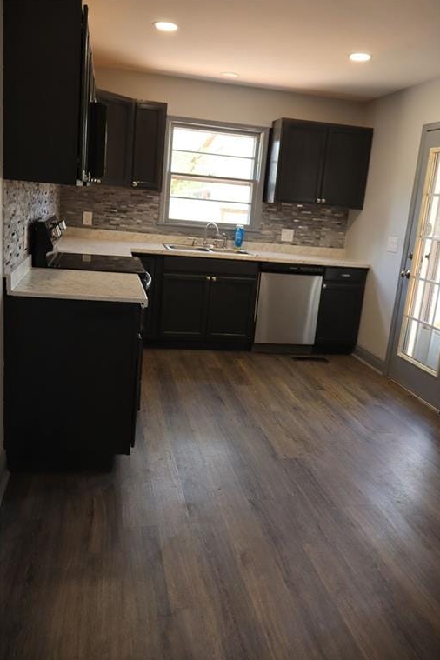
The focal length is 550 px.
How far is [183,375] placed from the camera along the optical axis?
4204 millimetres

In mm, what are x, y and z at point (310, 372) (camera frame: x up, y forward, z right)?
(-356, 4587, 752)

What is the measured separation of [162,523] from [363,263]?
3.53 metres

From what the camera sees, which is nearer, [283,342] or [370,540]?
[370,540]

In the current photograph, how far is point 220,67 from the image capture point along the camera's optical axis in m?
4.37

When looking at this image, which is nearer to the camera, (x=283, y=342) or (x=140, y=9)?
(x=140, y=9)

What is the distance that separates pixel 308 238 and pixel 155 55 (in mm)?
2249

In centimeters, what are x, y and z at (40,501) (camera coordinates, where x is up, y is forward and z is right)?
(-74, 236, -77)

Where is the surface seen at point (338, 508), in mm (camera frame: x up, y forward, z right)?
(-822, 2533, 547)

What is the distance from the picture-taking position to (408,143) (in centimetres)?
450

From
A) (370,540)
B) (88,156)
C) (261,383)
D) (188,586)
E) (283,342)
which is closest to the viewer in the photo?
(188,586)

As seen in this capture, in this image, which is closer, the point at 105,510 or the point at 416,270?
the point at 105,510

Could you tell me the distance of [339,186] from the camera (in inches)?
203

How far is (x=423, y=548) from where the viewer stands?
2293 mm

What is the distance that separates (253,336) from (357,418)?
1544 mm

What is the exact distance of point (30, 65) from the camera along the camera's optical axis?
7.19ft

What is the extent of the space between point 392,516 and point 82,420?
58.9 inches

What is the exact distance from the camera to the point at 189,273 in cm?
471

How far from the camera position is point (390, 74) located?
411 cm

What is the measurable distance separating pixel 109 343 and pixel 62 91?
1.08 meters

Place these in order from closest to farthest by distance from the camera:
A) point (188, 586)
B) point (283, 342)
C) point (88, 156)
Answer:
point (188, 586)
point (88, 156)
point (283, 342)

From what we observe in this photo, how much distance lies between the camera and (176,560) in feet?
6.79

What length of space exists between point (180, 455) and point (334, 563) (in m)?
1.03
